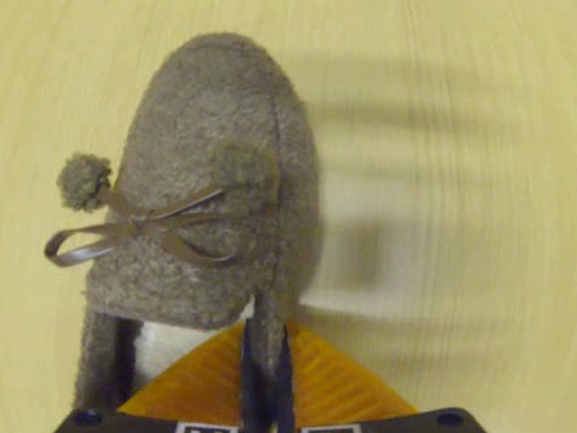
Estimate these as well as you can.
From where this photo was taken, how far away is the round wooden table at x=481, y=81?
approx. 19.4 cm

From where this photo was taken, how far away is the brown fuzzy shoe at x=209, y=176?
approx. 13.4 cm

How far is the surface at x=474, y=246 from where the picture was taken?
approx. 18.1 cm

camera to the surface at x=270, y=8 distance pls
approx. 20.5 cm

Is the surface at x=430, y=11 or is the surface at x=328, y=432 the farther one from the camera?
the surface at x=430, y=11

Say the depth of the surface at x=548, y=163.
approx. 18.5 cm

